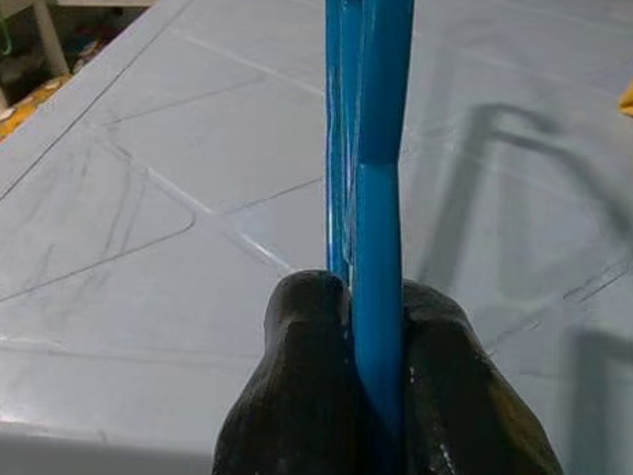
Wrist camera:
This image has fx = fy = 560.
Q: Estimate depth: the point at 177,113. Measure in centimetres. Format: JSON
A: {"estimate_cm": 28.6}
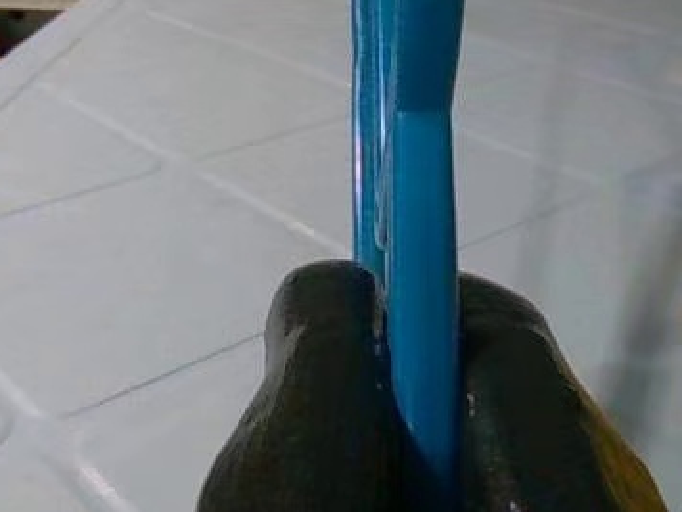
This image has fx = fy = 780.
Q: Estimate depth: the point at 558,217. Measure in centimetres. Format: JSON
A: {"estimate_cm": 28.7}
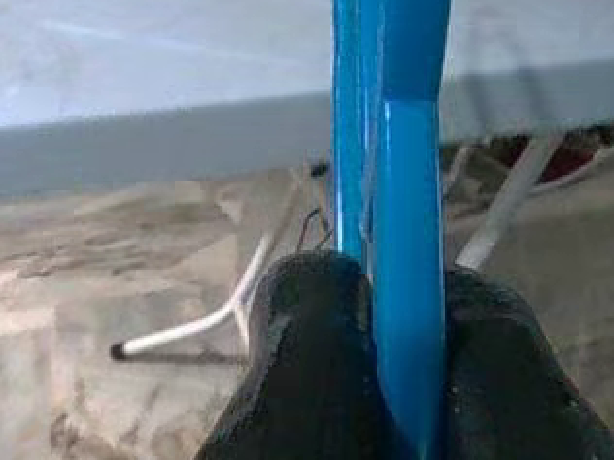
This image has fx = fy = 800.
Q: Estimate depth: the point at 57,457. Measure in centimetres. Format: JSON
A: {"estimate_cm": 108.7}
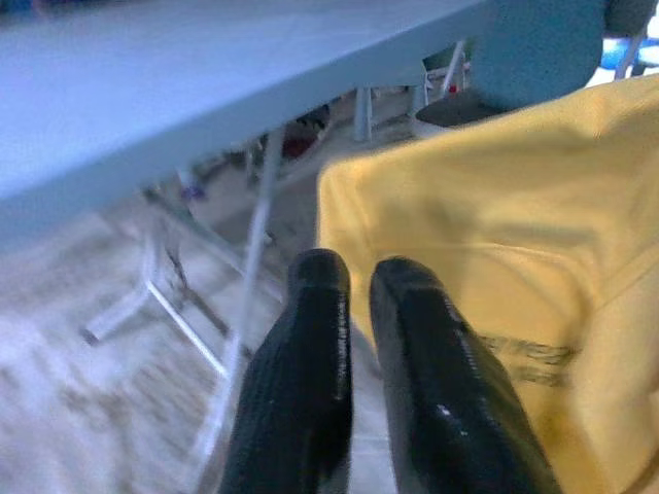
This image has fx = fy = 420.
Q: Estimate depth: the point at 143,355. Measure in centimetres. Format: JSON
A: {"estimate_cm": 104.4}
